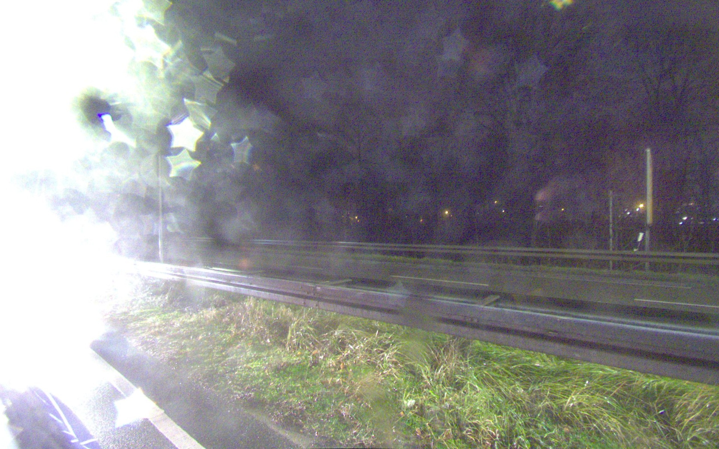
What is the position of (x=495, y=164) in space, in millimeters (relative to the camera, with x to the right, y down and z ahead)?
(10370, -4147, 27289)

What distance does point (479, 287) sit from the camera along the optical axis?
29.7 feet

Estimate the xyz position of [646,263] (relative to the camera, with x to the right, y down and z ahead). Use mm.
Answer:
(8947, 1191, 11420)

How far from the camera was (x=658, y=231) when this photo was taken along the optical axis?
42.2ft

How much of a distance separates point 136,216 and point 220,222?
2431 centimetres

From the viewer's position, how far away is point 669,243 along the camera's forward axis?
1230 centimetres

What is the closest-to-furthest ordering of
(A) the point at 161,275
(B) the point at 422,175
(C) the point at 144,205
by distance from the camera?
(A) the point at 161,275 < (B) the point at 422,175 < (C) the point at 144,205

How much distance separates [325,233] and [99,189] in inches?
2543

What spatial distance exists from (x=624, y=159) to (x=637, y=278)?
11.9 ft

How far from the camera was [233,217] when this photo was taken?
37745 millimetres

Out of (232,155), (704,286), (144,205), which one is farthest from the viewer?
(232,155)

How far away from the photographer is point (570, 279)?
11444mm

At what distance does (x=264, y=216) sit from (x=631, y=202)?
92.3ft

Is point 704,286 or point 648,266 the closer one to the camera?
point 704,286

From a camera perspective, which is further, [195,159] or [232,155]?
[195,159]

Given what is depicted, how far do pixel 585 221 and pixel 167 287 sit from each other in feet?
48.4

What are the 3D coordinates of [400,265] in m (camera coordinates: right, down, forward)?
(1.93, 1.72, 15.57)

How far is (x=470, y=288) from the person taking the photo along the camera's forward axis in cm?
855

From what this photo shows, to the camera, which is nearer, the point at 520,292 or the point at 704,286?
the point at 520,292

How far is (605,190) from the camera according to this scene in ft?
41.1

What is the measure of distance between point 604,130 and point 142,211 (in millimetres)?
51082

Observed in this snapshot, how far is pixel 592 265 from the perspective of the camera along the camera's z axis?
1260 centimetres

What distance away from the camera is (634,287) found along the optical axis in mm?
10935
